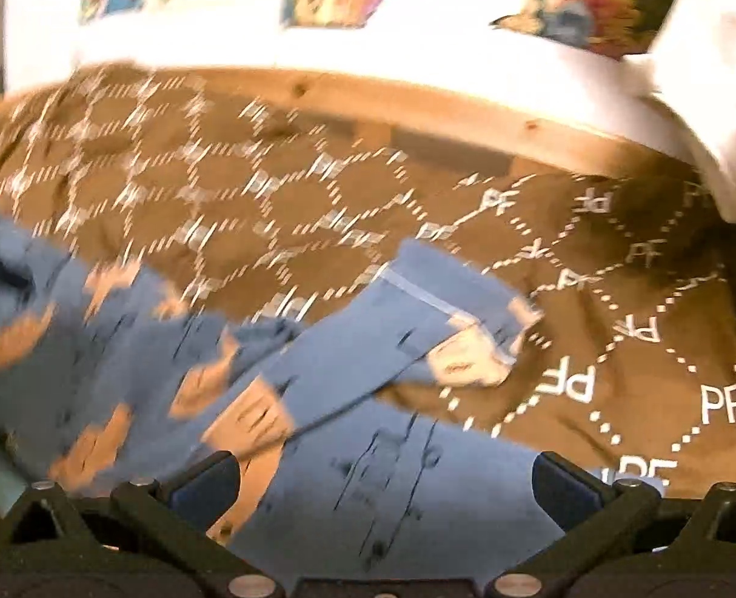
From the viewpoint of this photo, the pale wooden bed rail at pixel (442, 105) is 0.47 meters away.
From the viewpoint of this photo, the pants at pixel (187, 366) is 0.28 meters away.
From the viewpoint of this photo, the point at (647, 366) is 0.23 meters away.
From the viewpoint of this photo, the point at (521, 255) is 0.38 meters away.
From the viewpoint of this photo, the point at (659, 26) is 0.37 meters away.
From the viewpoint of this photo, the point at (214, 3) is 0.58 meters away.
